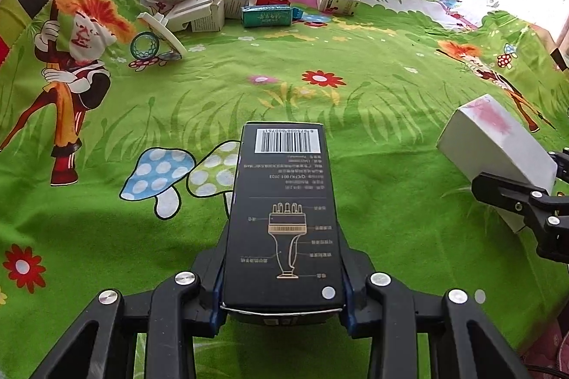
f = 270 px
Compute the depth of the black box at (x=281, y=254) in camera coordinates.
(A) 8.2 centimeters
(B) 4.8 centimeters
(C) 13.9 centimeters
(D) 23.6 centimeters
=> (A)
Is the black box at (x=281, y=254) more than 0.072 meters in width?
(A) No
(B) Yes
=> (A)
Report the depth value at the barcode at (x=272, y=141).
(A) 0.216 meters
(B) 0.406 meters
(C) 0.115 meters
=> (C)
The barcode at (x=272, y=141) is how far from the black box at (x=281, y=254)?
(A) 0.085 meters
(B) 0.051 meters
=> (B)
